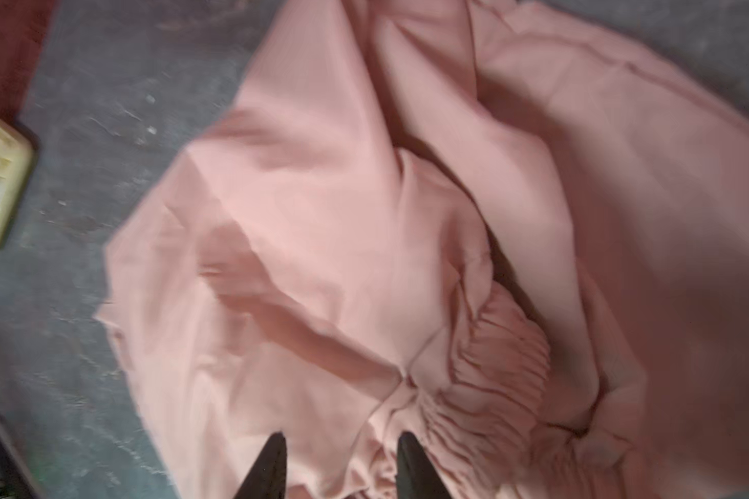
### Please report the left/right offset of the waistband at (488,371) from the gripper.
5.4 cm right

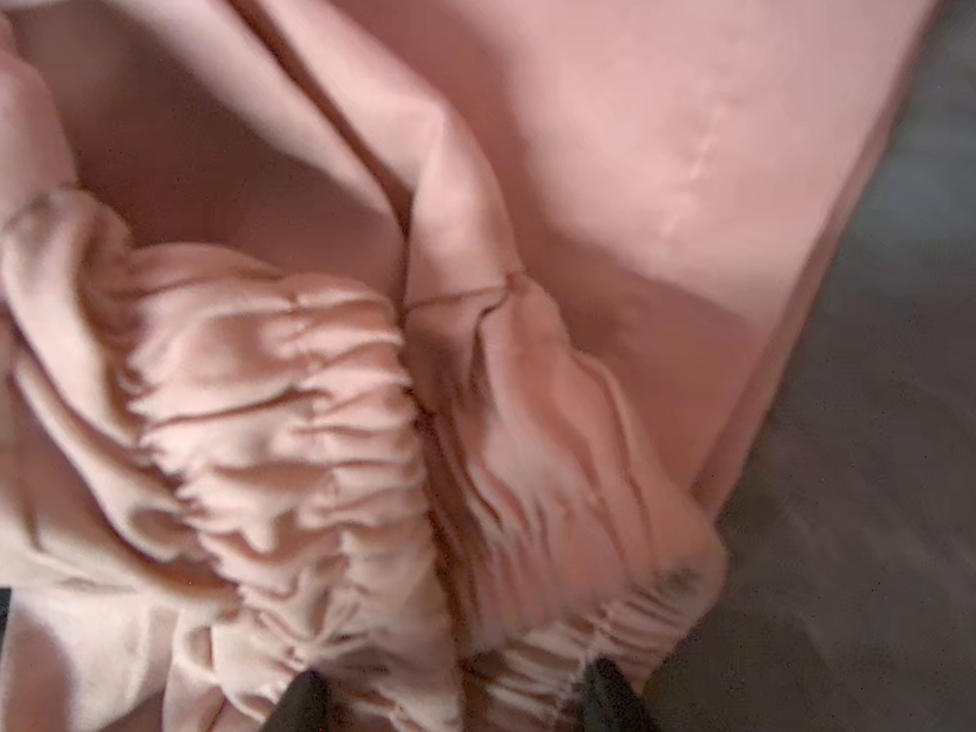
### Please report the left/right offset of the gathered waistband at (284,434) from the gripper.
2.0 cm left

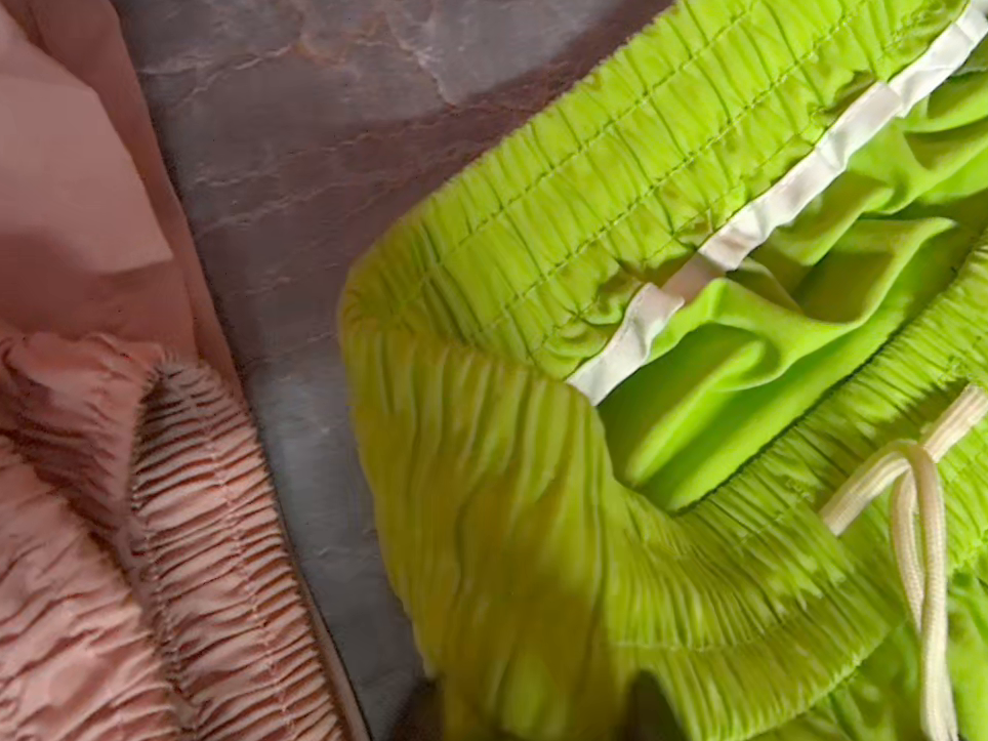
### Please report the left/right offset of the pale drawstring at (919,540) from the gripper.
8.7 cm right

